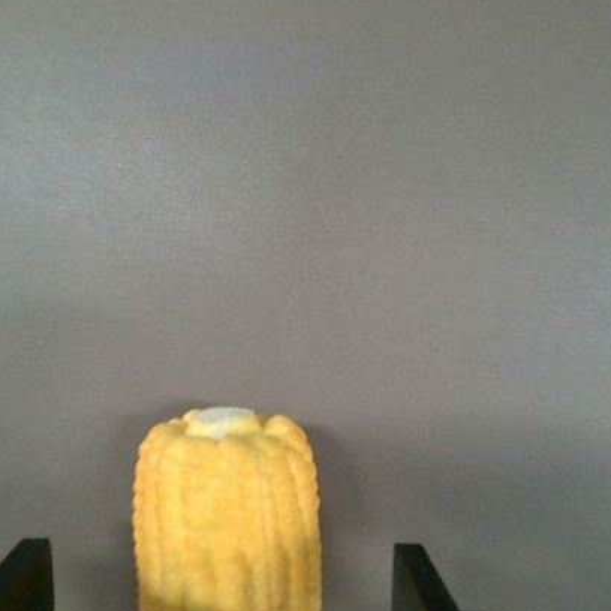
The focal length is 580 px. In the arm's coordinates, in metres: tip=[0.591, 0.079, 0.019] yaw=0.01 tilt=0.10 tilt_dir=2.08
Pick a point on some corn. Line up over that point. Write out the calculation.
Corn: pixel (226, 560)
Spot straight below the gripper: (227, 556)
Gap right in the image ≈ 0.002 m
Gap up in the image ≈ 0.006 m
Image right, in the arm's axes = (cos(yaw), sin(yaw)) = (cos(0.01), sin(0.01)) = (1.000, 0.010)
Image up, in the arm's axes = (-sin(yaw), cos(yaw)) = (-0.010, 1.000)
Move = gap right × image right + gap up × image up = 0.002 × (1.000, 0.010) + 0.006 × (-0.010, 1.000) = (0.002, 0.006) m
Target = tip + move = (0.591, 0.079) + (0.002, 0.006) = (0.593, 0.085) m
Distance to move = √(0.002² + 0.006²) = 0.006 m
Lined up before moving (within 0.02 m)? 0.006 < 0.02, so yes
